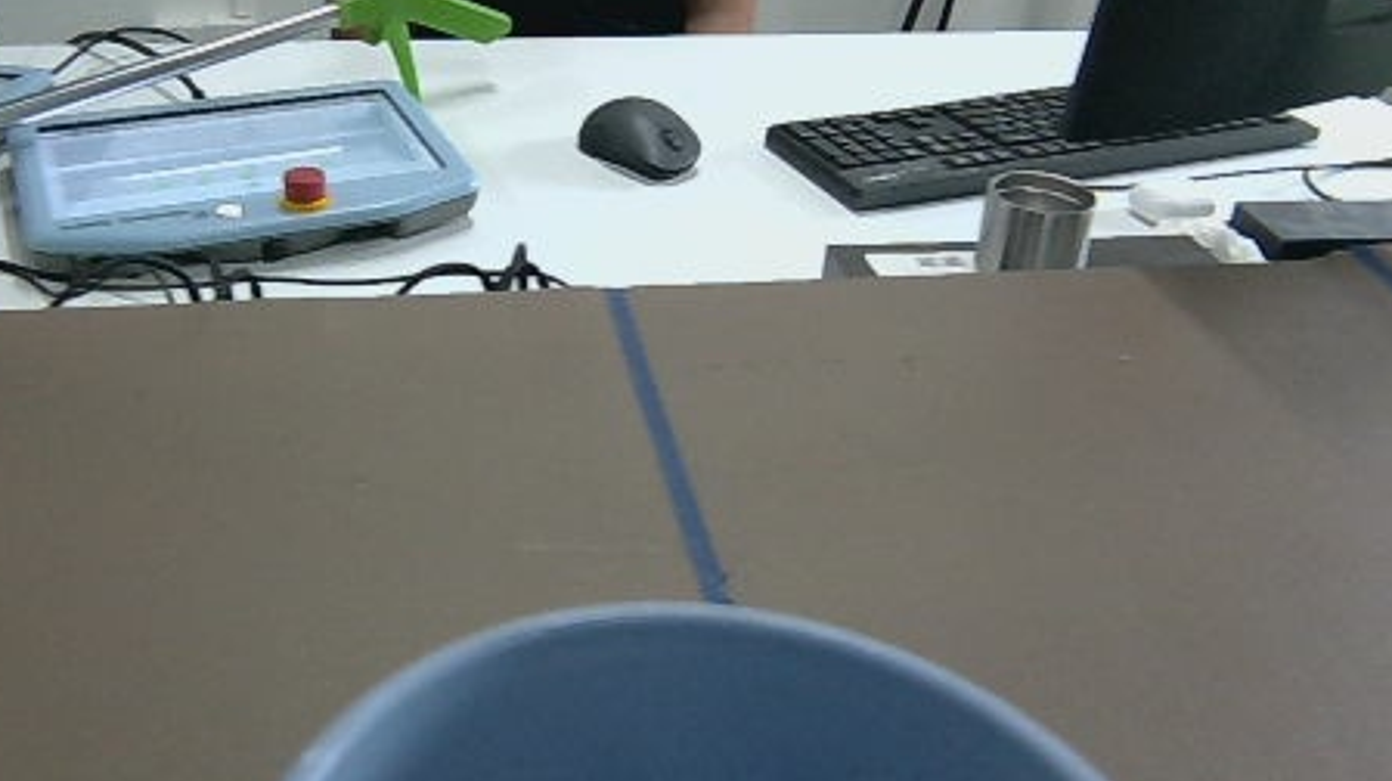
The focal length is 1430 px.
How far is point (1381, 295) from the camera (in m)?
0.715
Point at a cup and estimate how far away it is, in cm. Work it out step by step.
Position in the image: (1033, 209)
Edge pixels: (984, 221), (1089, 221)
Apparent size = 1089 - 984 = 105 px
Actual size ≈ 5.3 cm
Distance from the camera = focal length × actual size / apparent size = 1430 × 5.3 / 105 = 72.2 cm
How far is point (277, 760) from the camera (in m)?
0.427
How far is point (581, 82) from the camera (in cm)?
125.1
